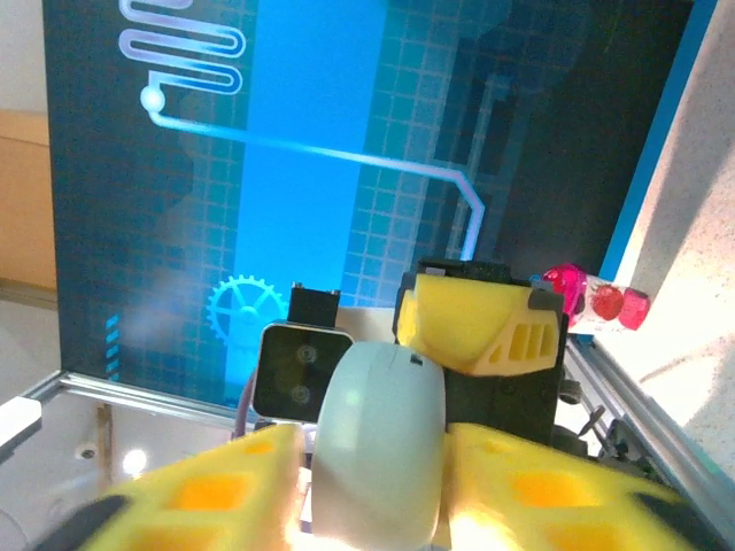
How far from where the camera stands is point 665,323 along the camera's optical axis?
1.696 ft

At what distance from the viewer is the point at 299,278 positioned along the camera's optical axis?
30.85 inches

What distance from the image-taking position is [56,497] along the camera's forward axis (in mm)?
3128

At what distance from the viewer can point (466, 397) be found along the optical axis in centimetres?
18.1

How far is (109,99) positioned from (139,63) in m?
0.08

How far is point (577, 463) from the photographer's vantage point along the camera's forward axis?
0.07 meters

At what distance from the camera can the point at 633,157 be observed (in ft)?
2.21

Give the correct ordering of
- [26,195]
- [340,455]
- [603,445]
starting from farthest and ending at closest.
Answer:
1. [26,195]
2. [603,445]
3. [340,455]

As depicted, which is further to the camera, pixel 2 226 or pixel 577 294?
pixel 2 226

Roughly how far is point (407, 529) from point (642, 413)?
1.793ft

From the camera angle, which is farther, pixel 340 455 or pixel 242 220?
pixel 242 220

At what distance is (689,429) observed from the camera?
444 mm

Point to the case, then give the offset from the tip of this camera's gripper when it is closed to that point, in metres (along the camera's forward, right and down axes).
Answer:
(385, 436), offset (-0.007, 0.002, -0.005)

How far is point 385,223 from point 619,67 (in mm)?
408

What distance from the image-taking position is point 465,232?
0.73 m

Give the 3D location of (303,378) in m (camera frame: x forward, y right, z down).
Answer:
(0.196, -0.029, 0.043)

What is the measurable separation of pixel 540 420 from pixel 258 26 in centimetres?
69.7

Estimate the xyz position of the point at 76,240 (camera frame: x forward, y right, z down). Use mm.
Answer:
(799, -525, -71)
